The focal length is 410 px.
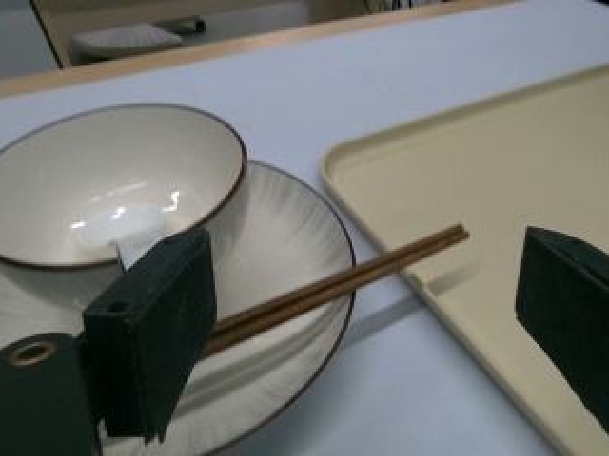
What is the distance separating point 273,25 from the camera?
2048 millimetres

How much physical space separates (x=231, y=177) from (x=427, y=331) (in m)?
0.126

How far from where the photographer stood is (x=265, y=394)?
17.2cm

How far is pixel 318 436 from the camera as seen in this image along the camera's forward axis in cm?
17.1

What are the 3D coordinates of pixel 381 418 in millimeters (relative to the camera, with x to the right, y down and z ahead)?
(33, 82, 176)

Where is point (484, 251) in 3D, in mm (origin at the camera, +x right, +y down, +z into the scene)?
(107, 14, 240)

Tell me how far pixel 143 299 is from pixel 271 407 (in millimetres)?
103

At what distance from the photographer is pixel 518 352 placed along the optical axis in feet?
0.634

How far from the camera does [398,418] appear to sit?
6.91 inches

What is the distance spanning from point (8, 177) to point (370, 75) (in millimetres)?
324

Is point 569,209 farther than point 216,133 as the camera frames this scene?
Yes

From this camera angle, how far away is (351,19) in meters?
0.574

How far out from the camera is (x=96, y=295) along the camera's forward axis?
15.5 centimetres

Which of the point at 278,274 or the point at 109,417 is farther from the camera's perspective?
the point at 278,274

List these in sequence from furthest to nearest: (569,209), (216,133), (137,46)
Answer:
1. (137,46)
2. (569,209)
3. (216,133)

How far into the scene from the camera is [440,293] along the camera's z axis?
0.716 feet

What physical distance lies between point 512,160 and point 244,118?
0.217m

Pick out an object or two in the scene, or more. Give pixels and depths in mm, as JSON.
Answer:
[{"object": "chopsticks", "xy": [349, 280], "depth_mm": 179}]
